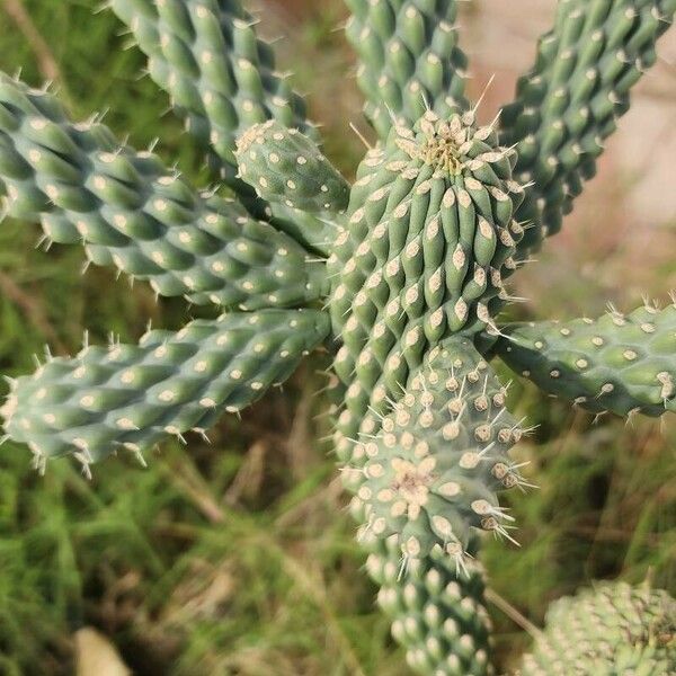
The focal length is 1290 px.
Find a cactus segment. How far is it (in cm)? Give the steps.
Position in the image: (419, 251)
Edge pixels: (354, 414), (471, 116)
Span in the image = √((471 - 354)² + (414 - 116)²) = 320 px
True span ≈ 9.0 cm
Depth = focal length · true span / span in the image = 1290 · 9.0 / 320 = 36.3 cm
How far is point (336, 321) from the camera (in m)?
0.401
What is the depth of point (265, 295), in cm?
40.4
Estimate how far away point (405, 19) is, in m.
0.398
